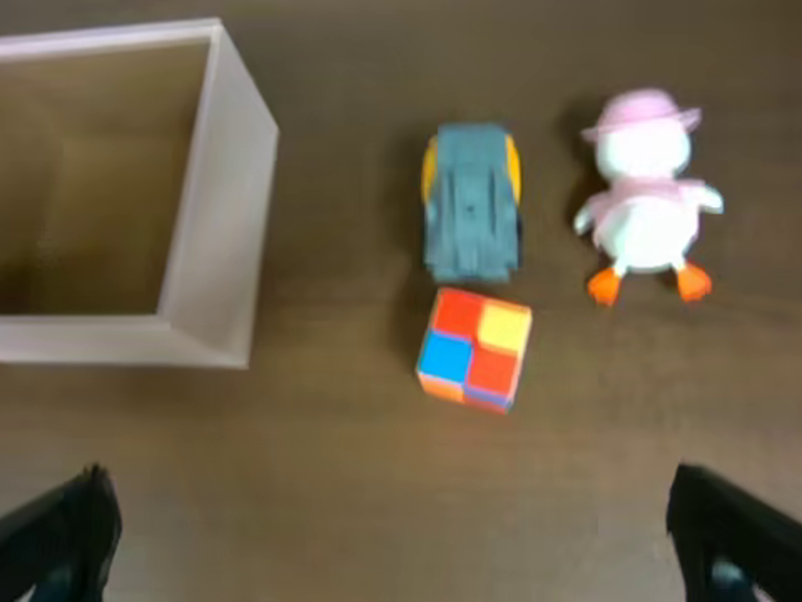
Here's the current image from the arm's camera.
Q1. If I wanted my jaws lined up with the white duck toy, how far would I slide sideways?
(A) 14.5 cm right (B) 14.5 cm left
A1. (A)

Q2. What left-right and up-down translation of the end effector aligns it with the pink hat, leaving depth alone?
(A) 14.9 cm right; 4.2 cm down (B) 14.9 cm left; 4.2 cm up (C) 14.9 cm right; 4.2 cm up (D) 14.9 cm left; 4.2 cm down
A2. (C)

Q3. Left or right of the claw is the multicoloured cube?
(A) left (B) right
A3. (B)

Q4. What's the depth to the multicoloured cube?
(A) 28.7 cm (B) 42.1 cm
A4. (A)

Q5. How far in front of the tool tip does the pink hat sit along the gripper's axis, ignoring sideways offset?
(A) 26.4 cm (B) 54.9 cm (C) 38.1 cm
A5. (A)

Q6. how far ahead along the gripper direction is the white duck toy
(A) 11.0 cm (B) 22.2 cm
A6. (B)

